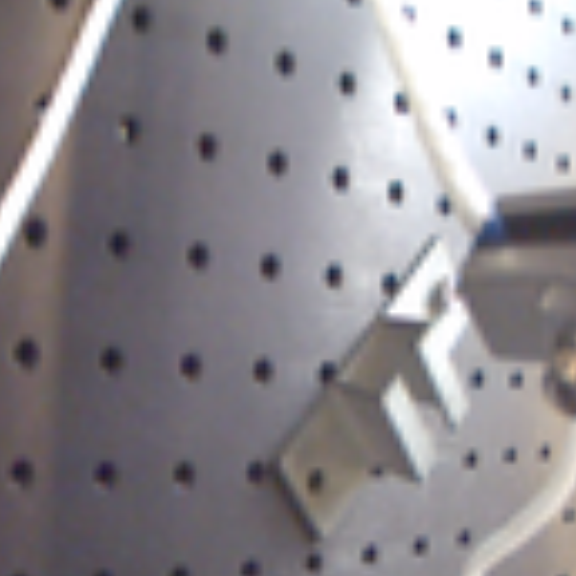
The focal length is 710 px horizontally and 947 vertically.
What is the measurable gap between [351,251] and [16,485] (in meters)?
0.122

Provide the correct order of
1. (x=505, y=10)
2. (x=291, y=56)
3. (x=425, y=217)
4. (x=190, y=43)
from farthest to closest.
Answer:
1. (x=505, y=10)
2. (x=425, y=217)
3. (x=291, y=56)
4. (x=190, y=43)

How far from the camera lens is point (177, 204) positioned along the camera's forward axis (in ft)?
0.666

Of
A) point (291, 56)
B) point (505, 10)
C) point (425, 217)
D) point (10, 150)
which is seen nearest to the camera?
point (10, 150)

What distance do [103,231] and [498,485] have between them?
18.3 cm

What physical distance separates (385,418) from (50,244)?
10.7 cm

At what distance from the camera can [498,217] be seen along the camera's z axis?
0.445 ft

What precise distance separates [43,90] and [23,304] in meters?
0.043

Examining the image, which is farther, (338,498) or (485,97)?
(485,97)

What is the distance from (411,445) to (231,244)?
0.240 feet

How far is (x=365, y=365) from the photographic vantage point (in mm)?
231

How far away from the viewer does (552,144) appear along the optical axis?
29.5cm

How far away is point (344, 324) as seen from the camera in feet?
0.778

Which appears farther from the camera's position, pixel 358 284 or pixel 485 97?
pixel 485 97

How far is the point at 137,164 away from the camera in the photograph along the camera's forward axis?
19.6cm

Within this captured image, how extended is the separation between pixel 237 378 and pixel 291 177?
0.166 ft

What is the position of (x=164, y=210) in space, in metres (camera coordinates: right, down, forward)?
(-0.036, -0.017, 0.201)

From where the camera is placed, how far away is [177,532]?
20.6 centimetres

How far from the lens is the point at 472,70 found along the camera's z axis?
26.6 centimetres

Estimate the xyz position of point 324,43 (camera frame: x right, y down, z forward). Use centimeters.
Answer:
(1.2, -6.1, 22.8)

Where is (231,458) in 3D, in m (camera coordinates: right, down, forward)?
(-0.018, 0.040, 0.215)

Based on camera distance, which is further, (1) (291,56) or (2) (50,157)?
(1) (291,56)

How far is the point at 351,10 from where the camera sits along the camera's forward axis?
0.234 m
